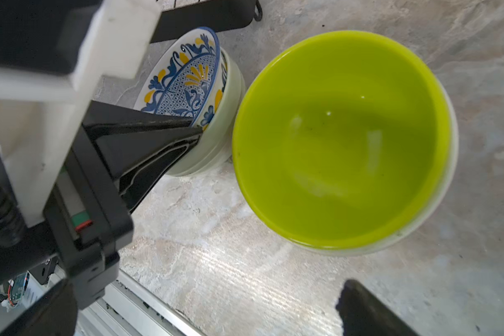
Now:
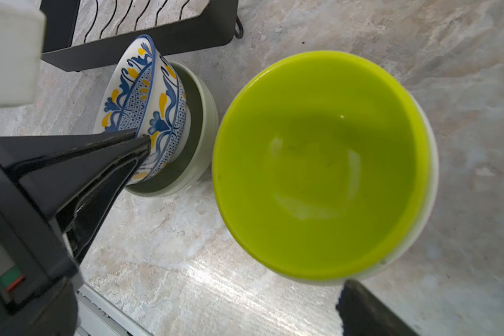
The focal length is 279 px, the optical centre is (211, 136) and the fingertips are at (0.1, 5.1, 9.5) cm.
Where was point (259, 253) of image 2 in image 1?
[277, 225]
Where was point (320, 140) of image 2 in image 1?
[339, 120]
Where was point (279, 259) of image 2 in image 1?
[296, 231]
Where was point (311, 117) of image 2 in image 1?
[332, 97]
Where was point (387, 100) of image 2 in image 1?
[412, 81]
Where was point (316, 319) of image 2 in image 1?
[327, 293]
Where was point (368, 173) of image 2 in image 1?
[386, 154]
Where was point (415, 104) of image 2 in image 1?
[440, 86]
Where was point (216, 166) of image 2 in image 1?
[236, 142]
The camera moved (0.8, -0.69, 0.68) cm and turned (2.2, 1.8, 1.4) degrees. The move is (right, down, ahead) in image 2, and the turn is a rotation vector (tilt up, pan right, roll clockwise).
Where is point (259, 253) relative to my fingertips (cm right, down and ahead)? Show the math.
In image 1: (277, 225)
Lens distortion: small, but non-square pixels can throw off triangulation
Estimated depth ~ 15.9 cm
Right of the camera ~ 2.8 cm
Down from the camera ~ 6.2 cm
From the fingertips = (right, down, depth) - fingertips = (2.8, 6.2, 15.9) - (0.1, 5.1, 9.5) = (2.7, 1.1, 6.4) cm
Between the fingers? no
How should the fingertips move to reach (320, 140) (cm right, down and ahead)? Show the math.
In image 1: (339, 120)
Lens distortion: small, but non-square pixels can throw off triangulation
Estimated depth ~ 19.1 cm
Right of the camera = (x - centre x) * depth / focal length = (320 - 211) * 19.1 / 279 = 7.5 cm
Down from the camera = (y - centre y) * depth / focal length = (140 - 136) * 19.1 / 279 = 0.3 cm
From the fingertips = (right, down, depth) - fingertips = (7.5, 0.3, 19.1) - (0.1, 5.1, 9.5) = (7.4, -4.8, 9.6) cm
Between the fingers? no
